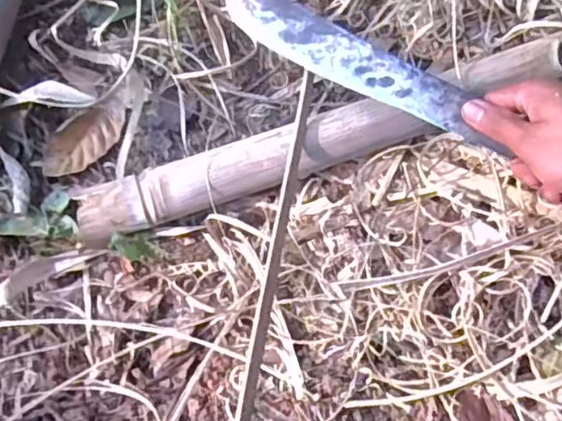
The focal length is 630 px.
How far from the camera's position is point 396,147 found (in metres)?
0.513

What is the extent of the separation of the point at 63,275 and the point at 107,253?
3.6cm

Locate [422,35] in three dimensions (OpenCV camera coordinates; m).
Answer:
(0.120, -0.149, 0.523)

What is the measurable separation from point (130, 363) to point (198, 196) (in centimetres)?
13.6

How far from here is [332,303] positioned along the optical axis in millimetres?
492

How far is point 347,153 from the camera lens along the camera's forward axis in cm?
49.4

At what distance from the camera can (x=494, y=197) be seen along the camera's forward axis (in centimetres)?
48.4

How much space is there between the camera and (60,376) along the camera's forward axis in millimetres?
489

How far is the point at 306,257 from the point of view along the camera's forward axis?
503mm

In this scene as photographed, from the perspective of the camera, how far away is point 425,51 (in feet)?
1.754

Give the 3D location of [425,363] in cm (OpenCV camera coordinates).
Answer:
(10.8, 11.3, 46.8)

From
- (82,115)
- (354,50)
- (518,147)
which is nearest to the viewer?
(518,147)

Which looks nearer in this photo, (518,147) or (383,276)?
(518,147)

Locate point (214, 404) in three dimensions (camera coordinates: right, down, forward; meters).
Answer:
(-0.048, 0.143, 0.480)

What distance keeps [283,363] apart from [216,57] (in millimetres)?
262

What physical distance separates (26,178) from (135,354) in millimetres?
169

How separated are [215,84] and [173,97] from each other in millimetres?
36

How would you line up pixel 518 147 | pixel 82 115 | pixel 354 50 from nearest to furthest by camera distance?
pixel 518 147, pixel 354 50, pixel 82 115

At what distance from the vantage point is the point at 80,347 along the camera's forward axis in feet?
1.626

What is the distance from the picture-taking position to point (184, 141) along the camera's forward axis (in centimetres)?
53.3

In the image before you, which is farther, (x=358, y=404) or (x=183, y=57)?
(x=183, y=57)

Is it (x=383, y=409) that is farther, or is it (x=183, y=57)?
(x=183, y=57)

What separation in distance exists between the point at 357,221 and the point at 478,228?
9.5cm
